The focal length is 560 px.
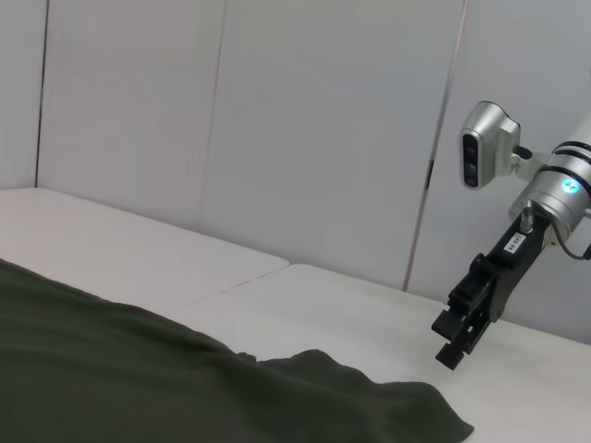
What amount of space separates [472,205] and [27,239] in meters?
0.639

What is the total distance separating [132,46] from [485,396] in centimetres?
83.5

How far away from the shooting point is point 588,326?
765mm

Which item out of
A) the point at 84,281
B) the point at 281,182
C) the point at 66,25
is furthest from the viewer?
the point at 66,25

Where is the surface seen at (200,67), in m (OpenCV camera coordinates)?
(-0.153, -0.273, 0.978)

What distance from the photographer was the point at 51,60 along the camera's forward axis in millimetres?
1108

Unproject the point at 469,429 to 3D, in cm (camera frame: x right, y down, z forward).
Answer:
(15.1, 17.2, 47.7)

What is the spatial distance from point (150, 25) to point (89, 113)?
21.4 centimetres

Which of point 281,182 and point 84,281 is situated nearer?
point 84,281

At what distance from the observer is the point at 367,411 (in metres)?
0.448

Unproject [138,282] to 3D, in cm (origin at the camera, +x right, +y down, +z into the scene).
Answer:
(-19.0, 7.3, 71.2)

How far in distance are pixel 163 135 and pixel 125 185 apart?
13.7cm

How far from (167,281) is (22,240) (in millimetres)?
234

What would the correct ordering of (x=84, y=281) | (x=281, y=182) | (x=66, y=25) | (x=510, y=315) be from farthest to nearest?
(x=66, y=25) > (x=281, y=182) > (x=510, y=315) > (x=84, y=281)

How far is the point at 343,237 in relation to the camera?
0.903 metres

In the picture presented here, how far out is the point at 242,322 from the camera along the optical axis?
0.639m

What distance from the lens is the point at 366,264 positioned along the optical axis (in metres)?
0.890

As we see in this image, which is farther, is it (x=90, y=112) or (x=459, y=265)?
(x=90, y=112)

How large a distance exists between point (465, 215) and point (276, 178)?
312 millimetres

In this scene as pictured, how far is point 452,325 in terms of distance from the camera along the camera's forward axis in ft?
1.756

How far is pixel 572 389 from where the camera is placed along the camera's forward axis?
601 mm

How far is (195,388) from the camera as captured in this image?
0.472 m

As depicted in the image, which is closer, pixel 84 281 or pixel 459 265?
pixel 84 281
